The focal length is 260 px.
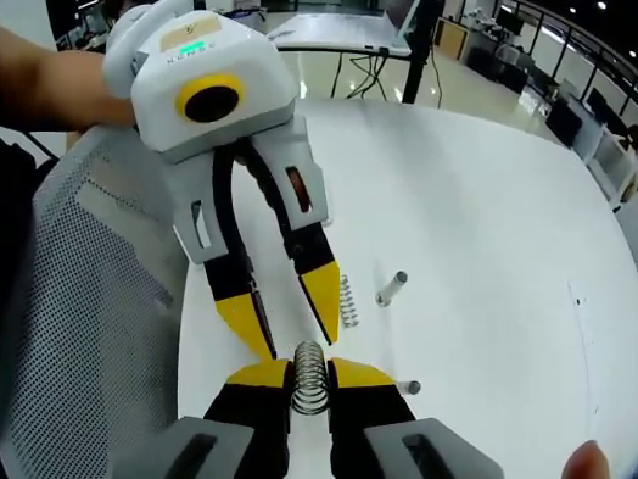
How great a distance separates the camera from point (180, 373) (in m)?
0.200

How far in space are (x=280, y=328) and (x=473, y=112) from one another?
10.224 ft

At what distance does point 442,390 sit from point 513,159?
20.16 inches

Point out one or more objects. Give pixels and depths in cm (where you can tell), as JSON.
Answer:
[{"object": "small metal spring", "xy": [312, 388], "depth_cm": 10.4}, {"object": "short metal pin", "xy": [391, 288], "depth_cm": 21.9}, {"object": "mesh chair", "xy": [98, 291]}]

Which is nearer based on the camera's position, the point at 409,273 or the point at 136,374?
the point at 136,374

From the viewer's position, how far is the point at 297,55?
2.662 m

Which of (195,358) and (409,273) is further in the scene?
(409,273)

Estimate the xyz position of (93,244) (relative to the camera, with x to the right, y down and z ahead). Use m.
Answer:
(-0.209, 0.002, 0.173)

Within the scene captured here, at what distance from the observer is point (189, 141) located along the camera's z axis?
0.347 feet

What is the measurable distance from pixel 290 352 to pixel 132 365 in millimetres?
165

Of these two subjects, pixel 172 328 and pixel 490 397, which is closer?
pixel 490 397

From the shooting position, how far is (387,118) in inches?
17.88

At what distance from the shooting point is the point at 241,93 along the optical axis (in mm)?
86

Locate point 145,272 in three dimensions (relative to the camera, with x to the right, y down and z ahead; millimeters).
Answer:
(-193, 35, 240)

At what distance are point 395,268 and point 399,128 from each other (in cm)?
29.5

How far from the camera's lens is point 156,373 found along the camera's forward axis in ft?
0.706

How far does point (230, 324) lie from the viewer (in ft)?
0.422

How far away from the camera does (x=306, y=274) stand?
0.133 metres
